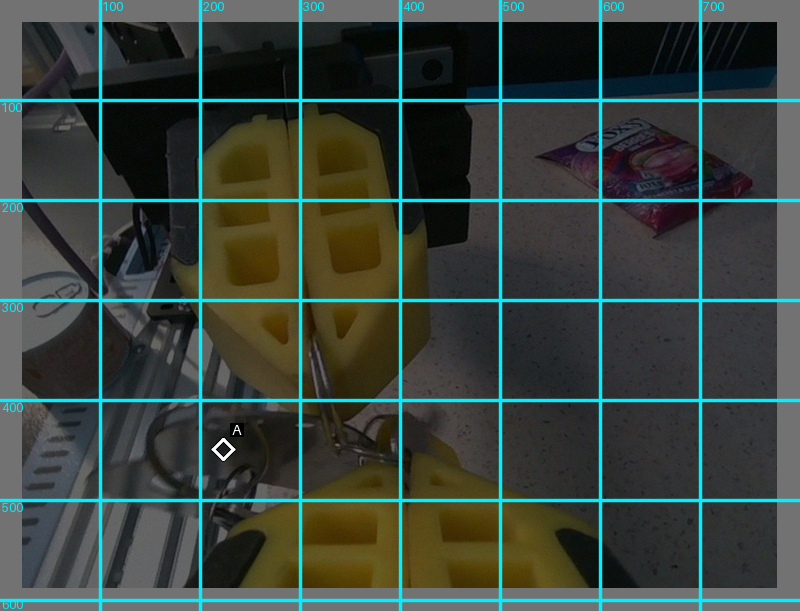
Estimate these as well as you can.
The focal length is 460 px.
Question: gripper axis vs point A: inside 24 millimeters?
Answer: no

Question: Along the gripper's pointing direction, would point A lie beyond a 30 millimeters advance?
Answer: no

